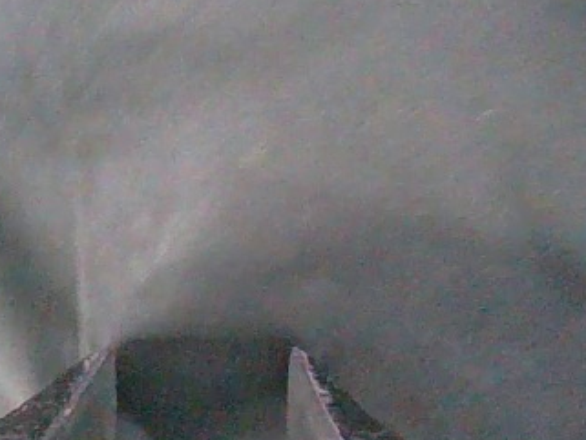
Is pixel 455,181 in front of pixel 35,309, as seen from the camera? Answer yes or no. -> Yes.
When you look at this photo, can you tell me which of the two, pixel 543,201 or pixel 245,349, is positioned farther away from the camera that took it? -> Pixel 245,349.
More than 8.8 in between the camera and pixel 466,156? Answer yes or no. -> No.
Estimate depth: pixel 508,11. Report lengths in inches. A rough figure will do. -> Roughly 5 in.
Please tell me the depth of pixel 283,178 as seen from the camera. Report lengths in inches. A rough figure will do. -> Roughly 5 in.
